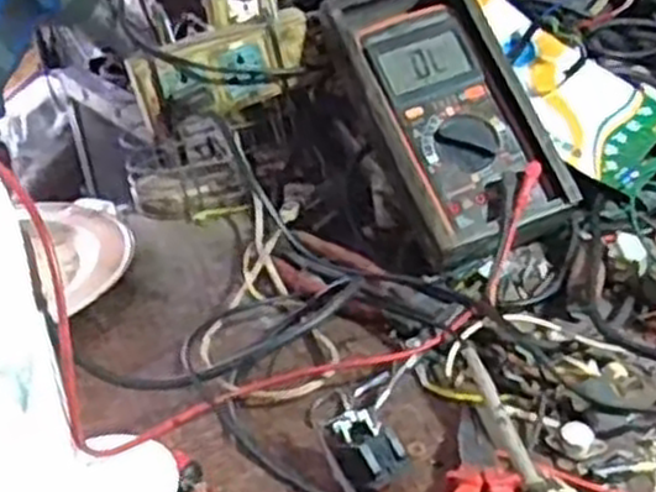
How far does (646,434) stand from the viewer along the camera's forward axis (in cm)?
49.0

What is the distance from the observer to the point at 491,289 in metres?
0.582

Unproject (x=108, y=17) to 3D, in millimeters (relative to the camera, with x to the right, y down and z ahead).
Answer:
(-154, -160, 668)

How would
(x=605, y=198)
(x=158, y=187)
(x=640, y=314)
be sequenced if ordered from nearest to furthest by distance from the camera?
1. (x=640, y=314)
2. (x=605, y=198)
3. (x=158, y=187)

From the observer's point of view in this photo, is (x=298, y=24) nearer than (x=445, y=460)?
No

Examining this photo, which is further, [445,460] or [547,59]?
[547,59]

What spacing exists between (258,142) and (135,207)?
11.0 cm

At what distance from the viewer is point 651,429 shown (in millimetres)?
492

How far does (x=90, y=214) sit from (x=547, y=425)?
40.6cm

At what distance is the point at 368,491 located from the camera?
46.1 cm

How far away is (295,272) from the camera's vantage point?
2.059ft

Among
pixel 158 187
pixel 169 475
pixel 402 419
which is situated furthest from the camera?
pixel 158 187

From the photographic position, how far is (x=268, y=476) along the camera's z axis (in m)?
0.495

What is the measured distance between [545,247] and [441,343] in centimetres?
14.9

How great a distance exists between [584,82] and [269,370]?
32.0cm

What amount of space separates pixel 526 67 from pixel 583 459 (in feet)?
1.098

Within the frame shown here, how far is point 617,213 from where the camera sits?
65.2cm

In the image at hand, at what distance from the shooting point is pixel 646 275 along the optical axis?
1.886 ft

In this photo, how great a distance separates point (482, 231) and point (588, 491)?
195 mm

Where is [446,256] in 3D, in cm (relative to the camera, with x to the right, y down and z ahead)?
(7.5, 0.7, 59.3)

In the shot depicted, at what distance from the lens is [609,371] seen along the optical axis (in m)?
0.521

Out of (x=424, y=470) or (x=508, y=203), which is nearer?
(x=424, y=470)

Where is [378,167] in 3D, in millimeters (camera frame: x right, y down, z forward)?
(37, -57, 680)
